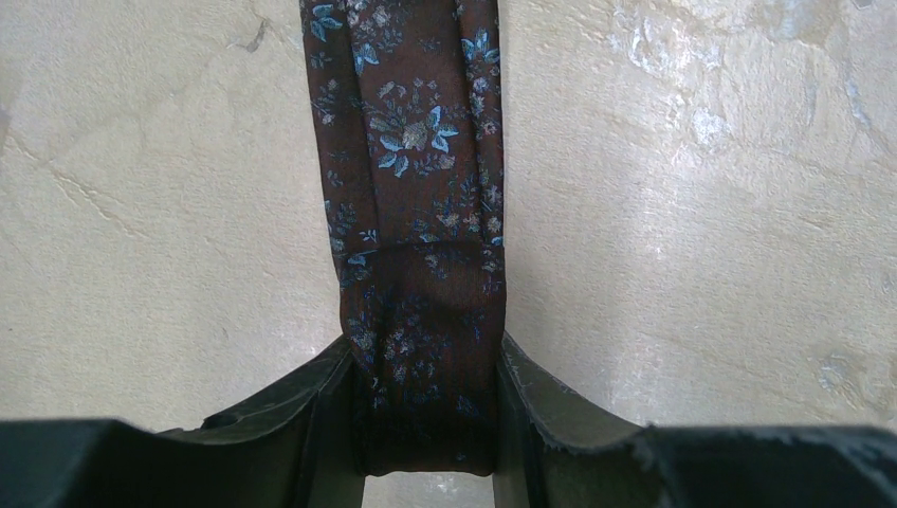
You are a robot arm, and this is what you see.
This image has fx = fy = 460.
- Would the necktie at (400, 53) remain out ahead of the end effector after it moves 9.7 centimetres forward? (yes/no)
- no
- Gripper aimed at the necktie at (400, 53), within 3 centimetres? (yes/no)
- no
